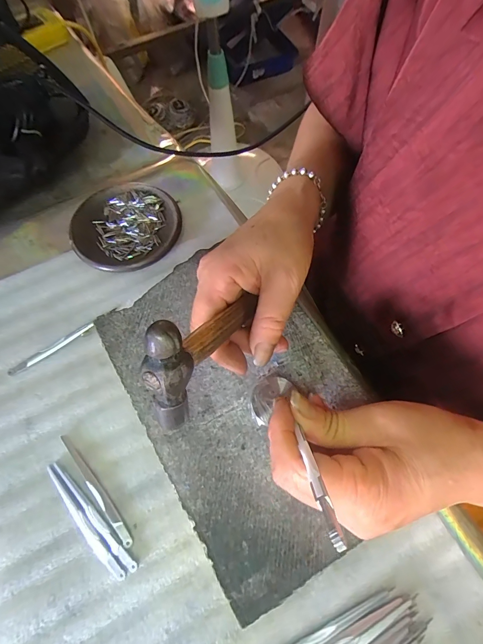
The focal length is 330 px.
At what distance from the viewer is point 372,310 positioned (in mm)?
268

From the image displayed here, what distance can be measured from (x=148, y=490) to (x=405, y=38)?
364 mm

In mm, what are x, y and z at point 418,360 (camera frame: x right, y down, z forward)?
(129, 28, 244)

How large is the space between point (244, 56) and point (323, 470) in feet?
5.227

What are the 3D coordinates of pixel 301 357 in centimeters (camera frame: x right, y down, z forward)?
(4.6, 2.8, 25.9)

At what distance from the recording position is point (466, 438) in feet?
0.543

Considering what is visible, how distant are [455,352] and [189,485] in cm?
19.2

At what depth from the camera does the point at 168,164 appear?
1.366ft

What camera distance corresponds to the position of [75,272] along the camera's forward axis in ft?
1.138

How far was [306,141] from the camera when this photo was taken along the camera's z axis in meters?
0.302

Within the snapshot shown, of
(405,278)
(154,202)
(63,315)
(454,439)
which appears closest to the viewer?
(454,439)

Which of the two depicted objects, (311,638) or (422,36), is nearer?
(422,36)

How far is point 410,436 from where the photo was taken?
0.545 feet

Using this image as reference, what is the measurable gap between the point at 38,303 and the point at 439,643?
0.430 metres

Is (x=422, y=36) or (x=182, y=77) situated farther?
(x=182, y=77)

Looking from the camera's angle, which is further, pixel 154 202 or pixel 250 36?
pixel 250 36

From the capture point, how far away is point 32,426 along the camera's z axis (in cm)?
28.9

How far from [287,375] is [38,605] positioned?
0.241 meters

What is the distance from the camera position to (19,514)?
26.1 cm

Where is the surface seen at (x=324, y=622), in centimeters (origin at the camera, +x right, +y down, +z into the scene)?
(5.9, 21.3, 23.8)

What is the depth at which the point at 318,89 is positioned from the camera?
288mm

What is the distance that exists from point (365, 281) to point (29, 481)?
1.020ft

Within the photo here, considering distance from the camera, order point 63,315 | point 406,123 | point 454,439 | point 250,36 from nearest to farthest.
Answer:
point 454,439, point 406,123, point 63,315, point 250,36
